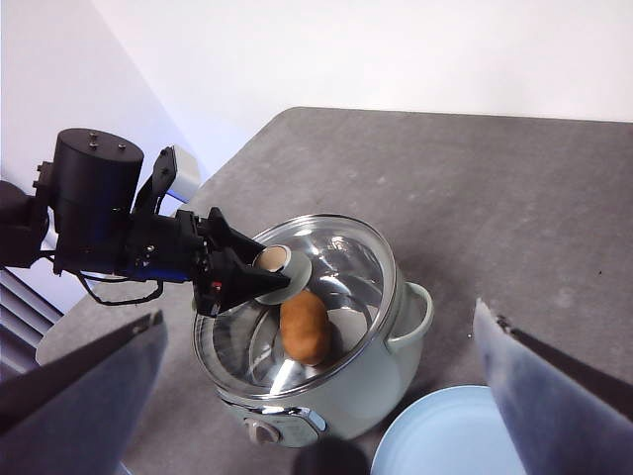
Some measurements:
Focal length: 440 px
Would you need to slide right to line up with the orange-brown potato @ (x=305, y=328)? Nope.
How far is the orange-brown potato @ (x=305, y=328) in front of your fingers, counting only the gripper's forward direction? That'd be 30.7cm.
